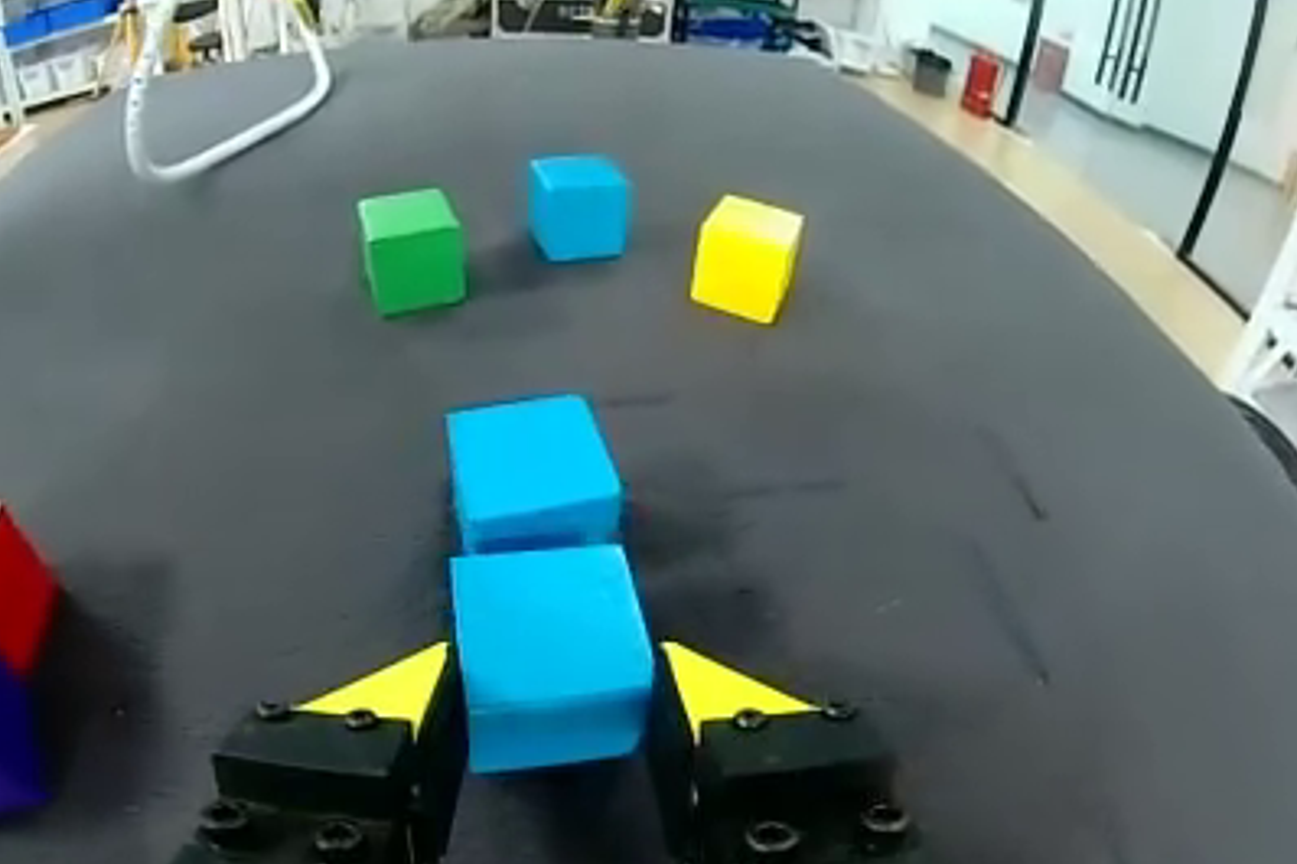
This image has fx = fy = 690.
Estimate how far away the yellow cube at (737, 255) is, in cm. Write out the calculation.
True span ≈ 3.4 cm
Endpoints: (698, 242), (794, 274)
Span in pixels = √((794 - 698)² + (274 - 242)²) = 101 px
Distance from the camera = focal length · true span / span in pixels = 690 · 3.4 / 101 = 23.2 cm
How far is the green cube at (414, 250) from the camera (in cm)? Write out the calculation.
True span ≈ 3.1 cm
Endpoints: (363, 259), (459, 243)
Span in pixels = √((459 - 363)² + (259 - 243)²) = 97 px
Distance from the camera = focal length · true span / span in pixels = 690 · 3.1 / 97 = 22.1 cm
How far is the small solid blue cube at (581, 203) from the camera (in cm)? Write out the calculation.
True span ≈ 3.8 cm
Endpoints: (581, 158), (581, 259)
Span in pixels = 259 - 158 = 101 px
Distance from the camera = focal length · true span / span in pixels = 690 · 3.8 / 101 = 26.0 cm
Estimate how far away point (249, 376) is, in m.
0.193
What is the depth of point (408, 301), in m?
0.220
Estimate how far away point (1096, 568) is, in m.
0.152
